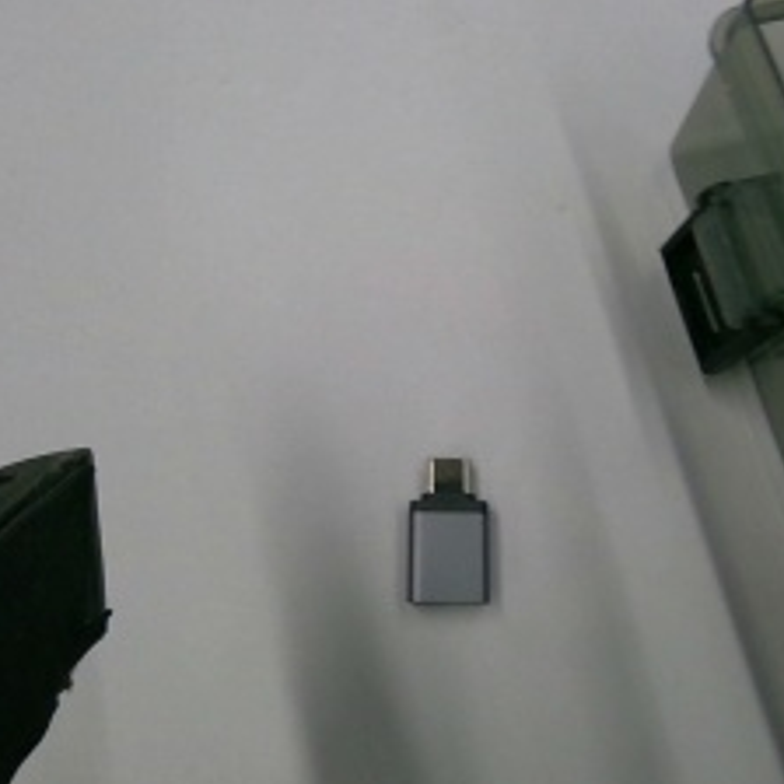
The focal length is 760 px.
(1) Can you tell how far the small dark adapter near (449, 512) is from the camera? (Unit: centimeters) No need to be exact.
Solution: 14 centimetres
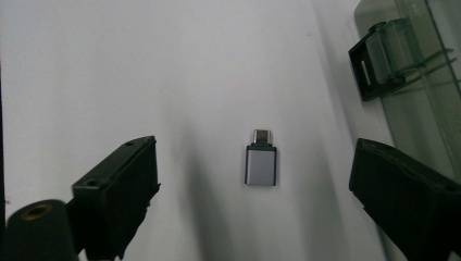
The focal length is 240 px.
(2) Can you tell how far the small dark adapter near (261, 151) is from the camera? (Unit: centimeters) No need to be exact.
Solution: 11 centimetres
